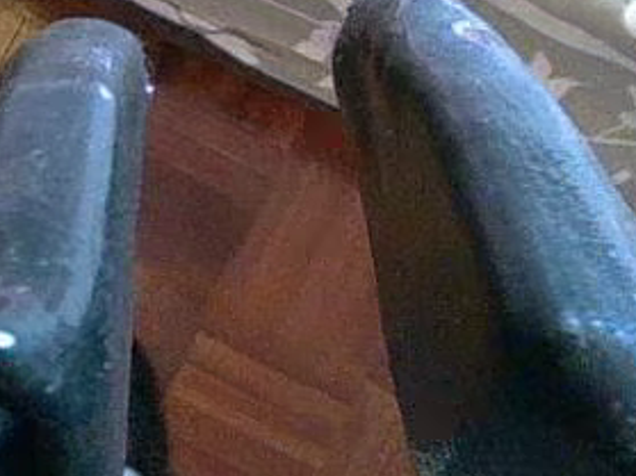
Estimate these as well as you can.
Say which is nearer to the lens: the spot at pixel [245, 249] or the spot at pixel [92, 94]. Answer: the spot at pixel [92, 94]
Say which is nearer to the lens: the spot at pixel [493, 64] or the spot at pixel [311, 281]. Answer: the spot at pixel [493, 64]
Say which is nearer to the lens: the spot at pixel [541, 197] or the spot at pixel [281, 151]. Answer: the spot at pixel [541, 197]
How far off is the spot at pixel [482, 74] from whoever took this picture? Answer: 7 cm
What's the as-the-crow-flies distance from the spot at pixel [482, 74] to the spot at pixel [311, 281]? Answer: 63 cm
